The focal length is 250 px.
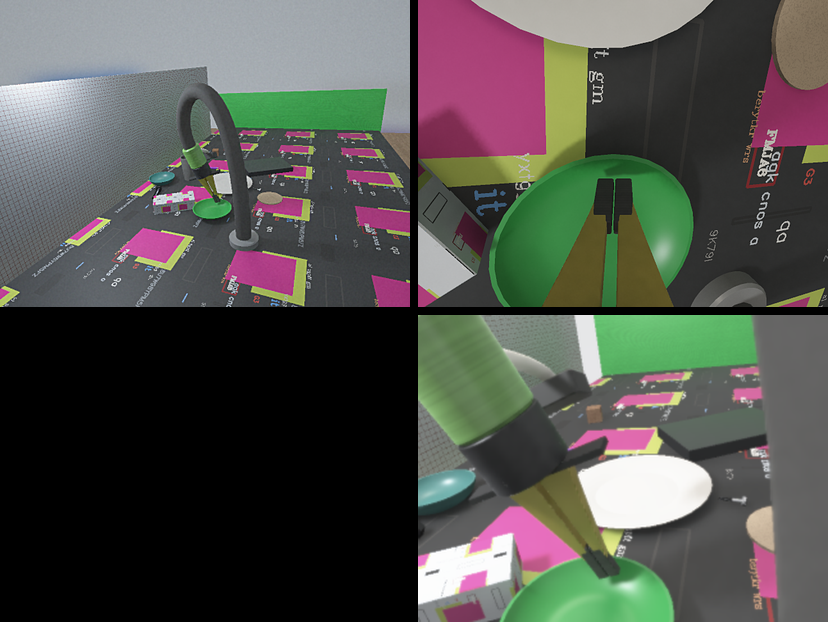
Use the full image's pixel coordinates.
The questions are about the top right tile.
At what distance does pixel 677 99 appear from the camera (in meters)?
0.187

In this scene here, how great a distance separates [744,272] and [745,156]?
0.462 feet

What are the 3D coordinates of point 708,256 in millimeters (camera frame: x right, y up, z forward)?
(85, -103, 251)

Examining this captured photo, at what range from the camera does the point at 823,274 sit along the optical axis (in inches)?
13.32

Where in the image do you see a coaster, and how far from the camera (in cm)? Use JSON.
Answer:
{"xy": [801, 43], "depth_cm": 20.5}

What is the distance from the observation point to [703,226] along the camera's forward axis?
0.236 metres

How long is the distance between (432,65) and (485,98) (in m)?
0.029

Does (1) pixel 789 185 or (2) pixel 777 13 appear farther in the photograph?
(1) pixel 789 185

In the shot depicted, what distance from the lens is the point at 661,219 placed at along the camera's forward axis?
0.668 feet

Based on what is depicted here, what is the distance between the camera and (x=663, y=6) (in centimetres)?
15.1

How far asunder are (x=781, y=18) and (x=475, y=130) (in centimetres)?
23.1

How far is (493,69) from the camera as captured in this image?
14.3 centimetres

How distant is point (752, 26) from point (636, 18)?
101 mm

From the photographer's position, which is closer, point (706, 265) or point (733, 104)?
point (733, 104)

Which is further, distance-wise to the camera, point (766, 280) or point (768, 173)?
point (766, 280)

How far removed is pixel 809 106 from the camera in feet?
0.771

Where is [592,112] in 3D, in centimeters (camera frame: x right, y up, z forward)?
(-2.1, 2.7, 16.9)

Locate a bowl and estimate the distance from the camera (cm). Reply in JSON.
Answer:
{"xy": [562, 215], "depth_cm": 18.0}

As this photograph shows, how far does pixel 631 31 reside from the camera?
0.148m
